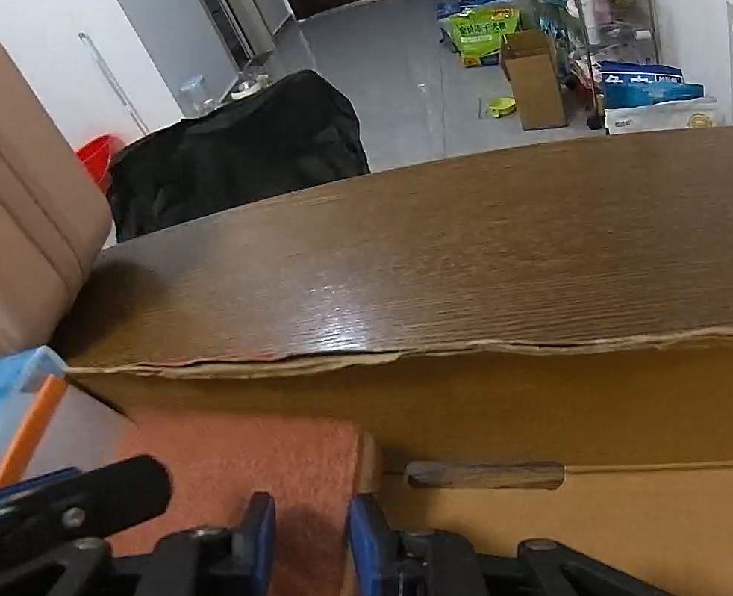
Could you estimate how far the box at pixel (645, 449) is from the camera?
16.4 cm from the camera.
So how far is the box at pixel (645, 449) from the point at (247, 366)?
Estimated: 13.6 cm.
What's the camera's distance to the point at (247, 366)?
It's roughly 17.9 cm from the lens.
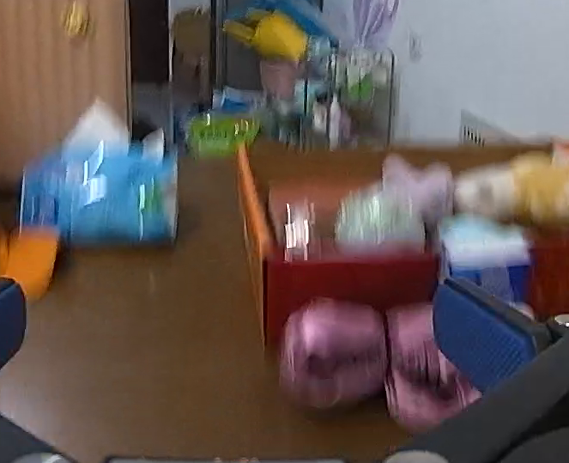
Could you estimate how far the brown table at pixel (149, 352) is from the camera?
39.5 cm from the camera.
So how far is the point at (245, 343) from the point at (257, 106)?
Estimated: 269.6 cm.
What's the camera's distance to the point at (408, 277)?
It's roughly 38.2 cm from the lens.
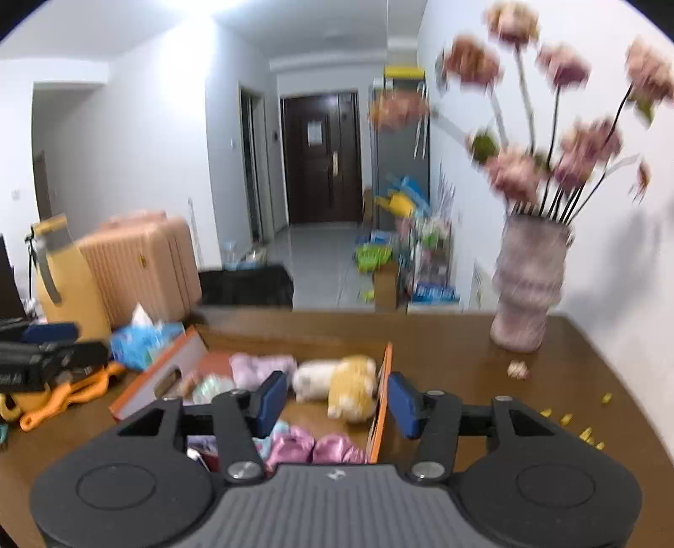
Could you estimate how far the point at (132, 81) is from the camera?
206.1 cm from the camera.
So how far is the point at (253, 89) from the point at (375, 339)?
Estimated: 395.2 cm.
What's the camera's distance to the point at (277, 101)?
It's roughly 399.5 cm from the lens.
